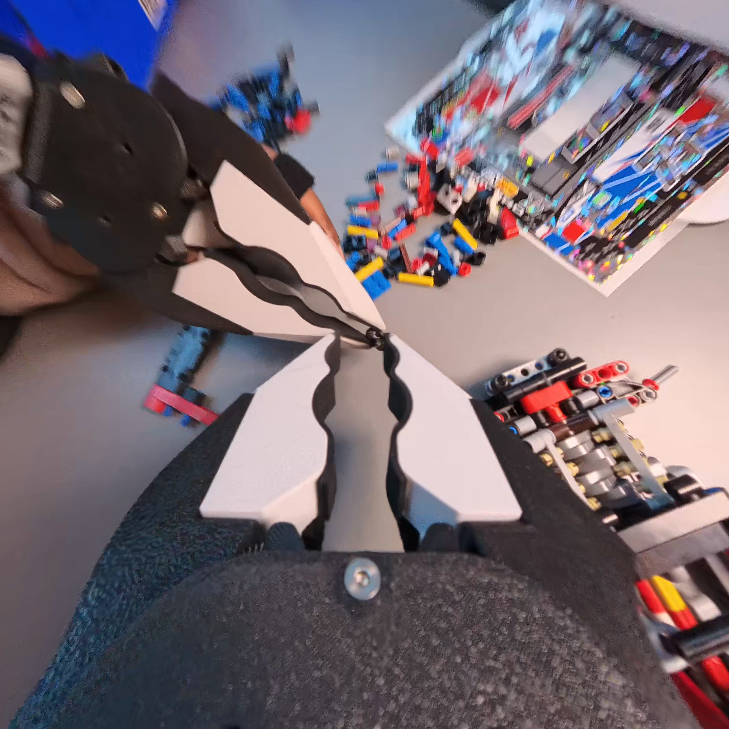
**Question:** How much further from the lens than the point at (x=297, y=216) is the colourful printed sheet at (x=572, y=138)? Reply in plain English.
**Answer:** Behind the point at (x=297, y=216), at a greater camera distance, sits the colourful printed sheet at (x=572, y=138), by 7.3 cm.

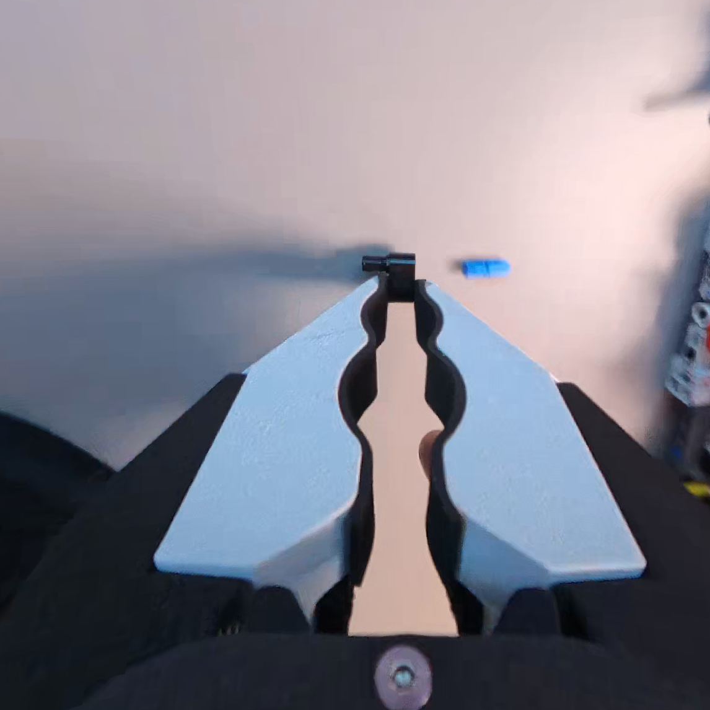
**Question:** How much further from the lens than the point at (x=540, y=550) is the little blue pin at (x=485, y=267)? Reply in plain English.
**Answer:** Behind the point at (x=540, y=550), at a greater camera distance, sits the little blue pin at (x=485, y=267), by 9.1 cm.

